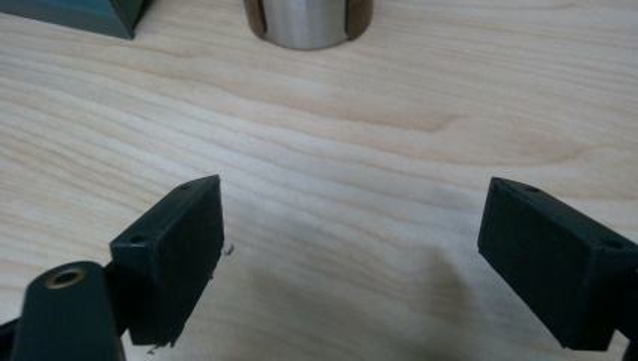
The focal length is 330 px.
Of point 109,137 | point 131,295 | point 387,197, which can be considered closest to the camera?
point 131,295

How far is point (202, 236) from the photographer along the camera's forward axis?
0.255ft

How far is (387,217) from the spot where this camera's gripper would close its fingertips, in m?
0.02

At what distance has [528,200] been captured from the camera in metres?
0.08

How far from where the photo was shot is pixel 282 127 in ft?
0.47

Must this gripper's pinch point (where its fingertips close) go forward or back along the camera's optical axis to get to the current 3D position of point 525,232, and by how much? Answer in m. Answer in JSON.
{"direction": "back", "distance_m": 0.036}

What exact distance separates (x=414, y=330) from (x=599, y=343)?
48 mm

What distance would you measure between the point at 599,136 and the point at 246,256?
149 mm

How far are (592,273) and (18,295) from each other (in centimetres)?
15.9

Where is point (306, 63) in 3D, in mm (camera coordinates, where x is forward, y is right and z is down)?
(162, -6, -58)

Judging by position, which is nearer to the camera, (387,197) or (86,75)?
(387,197)

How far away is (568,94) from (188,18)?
196mm

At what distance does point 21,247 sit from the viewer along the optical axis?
0.12 metres

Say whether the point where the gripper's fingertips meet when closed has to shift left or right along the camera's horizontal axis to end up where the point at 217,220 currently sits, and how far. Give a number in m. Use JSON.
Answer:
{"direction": "left", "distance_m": 0.035}

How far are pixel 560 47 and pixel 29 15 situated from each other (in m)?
0.29

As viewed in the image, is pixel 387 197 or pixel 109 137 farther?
pixel 109 137

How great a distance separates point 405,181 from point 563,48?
0.11 m

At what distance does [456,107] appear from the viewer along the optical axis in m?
0.14

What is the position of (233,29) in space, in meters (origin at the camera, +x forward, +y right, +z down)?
(0.178, -0.046, -0.082)

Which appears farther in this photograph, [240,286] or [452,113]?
[452,113]

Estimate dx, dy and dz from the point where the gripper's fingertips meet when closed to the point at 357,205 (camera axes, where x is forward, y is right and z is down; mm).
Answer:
(11, 6, 3)

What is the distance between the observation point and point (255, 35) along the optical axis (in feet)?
0.57

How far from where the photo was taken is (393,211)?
121mm

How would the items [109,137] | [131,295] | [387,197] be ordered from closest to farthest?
[131,295]
[387,197]
[109,137]

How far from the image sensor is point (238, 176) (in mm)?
132

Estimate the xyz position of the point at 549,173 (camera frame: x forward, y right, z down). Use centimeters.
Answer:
(12.6, 9.0, -0.2)

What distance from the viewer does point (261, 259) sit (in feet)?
0.38
